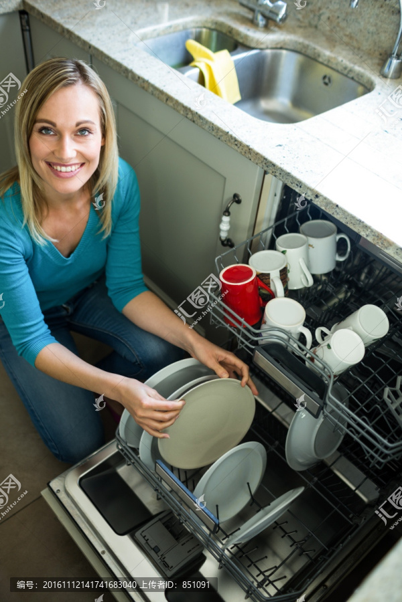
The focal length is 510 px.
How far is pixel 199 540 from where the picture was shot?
889 mm

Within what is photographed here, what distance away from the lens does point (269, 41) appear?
1.48 m

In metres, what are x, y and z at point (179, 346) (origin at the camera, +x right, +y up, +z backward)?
(-0.05, -0.11, -1.23)

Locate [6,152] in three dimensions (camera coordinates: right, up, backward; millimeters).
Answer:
(-684, 521, -1804)

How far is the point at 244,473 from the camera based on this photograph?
1025 millimetres

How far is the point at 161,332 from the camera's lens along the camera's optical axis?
1264 millimetres

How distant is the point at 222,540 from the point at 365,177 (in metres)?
0.76

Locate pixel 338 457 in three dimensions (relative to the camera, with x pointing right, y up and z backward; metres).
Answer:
(0.29, -0.32, -1.06)

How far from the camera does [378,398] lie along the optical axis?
3.20 ft

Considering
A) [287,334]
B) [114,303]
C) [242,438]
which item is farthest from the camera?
[114,303]

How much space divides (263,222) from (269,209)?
0.11 feet

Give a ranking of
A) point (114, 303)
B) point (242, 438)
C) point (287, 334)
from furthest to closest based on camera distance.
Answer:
point (114, 303)
point (242, 438)
point (287, 334)

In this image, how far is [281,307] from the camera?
37.8 inches

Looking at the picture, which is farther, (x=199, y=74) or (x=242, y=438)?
(x=199, y=74)

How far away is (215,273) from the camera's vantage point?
141 cm

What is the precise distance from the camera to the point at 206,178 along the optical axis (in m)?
1.26

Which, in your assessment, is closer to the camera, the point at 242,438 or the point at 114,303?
the point at 242,438

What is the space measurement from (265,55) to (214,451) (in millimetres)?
1135

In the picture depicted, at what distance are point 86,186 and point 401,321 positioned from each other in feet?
2.49

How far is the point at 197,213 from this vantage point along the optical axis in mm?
1356

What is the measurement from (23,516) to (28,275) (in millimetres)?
636

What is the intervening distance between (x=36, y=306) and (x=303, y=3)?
46.8 inches

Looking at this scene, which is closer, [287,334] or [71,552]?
[287,334]
